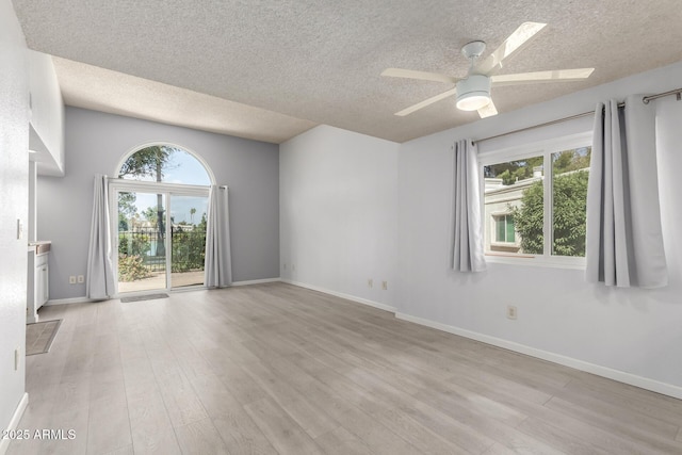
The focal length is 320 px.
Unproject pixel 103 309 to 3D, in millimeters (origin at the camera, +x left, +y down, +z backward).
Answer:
(3539, 1225, -4723)

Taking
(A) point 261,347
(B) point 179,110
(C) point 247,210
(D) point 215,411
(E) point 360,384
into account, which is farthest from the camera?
(C) point 247,210

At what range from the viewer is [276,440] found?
5.84 ft

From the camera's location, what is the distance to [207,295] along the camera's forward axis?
570 cm

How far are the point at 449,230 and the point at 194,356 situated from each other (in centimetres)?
298

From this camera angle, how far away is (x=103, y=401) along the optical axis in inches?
86.5

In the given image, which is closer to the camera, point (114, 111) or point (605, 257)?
point (605, 257)

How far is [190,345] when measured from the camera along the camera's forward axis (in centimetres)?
325

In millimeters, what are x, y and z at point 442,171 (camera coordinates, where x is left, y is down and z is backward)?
(-1217, -675, -3783)

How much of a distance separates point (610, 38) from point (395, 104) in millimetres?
1532

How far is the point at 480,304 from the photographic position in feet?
11.1

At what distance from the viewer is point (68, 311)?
4.57 metres

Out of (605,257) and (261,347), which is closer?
(605,257)

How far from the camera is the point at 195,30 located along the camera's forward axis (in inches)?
75.1

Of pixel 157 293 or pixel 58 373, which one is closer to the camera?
pixel 58 373

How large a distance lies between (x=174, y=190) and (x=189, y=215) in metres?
0.57

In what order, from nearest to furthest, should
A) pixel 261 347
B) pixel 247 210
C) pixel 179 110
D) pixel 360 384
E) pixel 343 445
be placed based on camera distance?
pixel 343 445
pixel 360 384
pixel 261 347
pixel 179 110
pixel 247 210

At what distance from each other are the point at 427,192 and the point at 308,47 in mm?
2397

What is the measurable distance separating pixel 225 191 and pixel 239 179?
0.46m

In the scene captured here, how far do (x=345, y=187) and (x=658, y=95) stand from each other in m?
3.97

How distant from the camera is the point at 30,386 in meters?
2.39

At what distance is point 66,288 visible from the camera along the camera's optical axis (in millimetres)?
5098

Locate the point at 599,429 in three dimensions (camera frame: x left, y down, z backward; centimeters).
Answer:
(-154, 120, -188)
